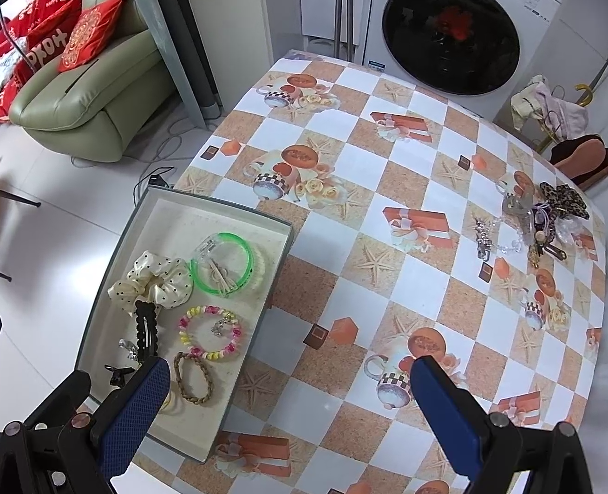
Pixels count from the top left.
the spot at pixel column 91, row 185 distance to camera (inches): 42.2
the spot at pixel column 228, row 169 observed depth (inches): 15.5
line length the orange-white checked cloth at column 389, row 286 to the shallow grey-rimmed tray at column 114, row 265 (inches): 13.9
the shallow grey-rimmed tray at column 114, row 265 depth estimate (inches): 12.4
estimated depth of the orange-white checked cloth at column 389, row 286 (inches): 13.1
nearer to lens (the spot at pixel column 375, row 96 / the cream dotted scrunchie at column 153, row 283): cream dotted scrunchie at column 153, row 283
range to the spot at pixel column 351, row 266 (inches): 13.5
